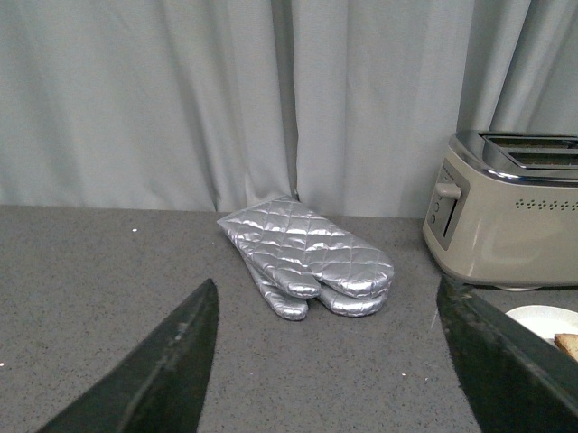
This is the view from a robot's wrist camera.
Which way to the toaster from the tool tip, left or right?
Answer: right
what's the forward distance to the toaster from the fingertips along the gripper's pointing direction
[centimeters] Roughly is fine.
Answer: About 32 centimetres.
